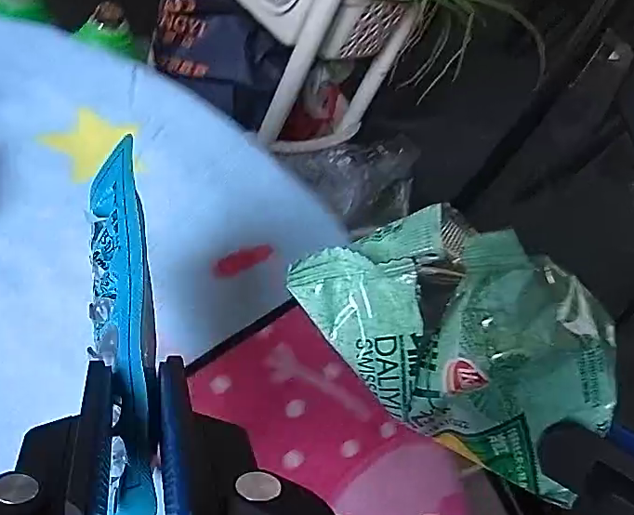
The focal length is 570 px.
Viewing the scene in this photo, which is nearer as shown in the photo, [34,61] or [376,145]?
[34,61]

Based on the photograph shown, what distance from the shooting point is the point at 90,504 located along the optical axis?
7.6 centimetres

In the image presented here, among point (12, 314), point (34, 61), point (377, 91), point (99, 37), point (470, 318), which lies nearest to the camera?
point (470, 318)

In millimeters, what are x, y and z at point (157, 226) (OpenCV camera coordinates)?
(-69, -14, 242)

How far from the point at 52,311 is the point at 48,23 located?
68.8 cm

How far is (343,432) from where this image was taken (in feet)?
0.734

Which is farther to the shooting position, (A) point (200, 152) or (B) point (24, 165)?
(A) point (200, 152)

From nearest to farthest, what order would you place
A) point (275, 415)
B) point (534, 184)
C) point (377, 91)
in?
point (275, 415) < point (377, 91) < point (534, 184)

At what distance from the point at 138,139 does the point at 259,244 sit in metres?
0.080

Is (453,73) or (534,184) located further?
(534,184)

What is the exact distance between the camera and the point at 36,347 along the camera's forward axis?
187 mm

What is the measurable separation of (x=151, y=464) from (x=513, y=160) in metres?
0.850

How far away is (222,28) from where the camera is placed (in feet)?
2.676

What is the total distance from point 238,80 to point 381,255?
760 millimetres

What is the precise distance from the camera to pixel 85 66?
0.282 m

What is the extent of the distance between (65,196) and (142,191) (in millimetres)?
36

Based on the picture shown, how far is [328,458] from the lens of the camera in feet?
0.703

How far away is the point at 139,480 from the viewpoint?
0.373 feet

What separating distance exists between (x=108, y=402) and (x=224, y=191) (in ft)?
0.587

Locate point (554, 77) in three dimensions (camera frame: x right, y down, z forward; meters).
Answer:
(0.347, -0.237, 0.723)

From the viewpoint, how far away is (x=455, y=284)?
5.20 inches

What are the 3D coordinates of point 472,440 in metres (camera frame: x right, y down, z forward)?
(0.049, 0.052, 0.160)

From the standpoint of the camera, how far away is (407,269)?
13.6cm
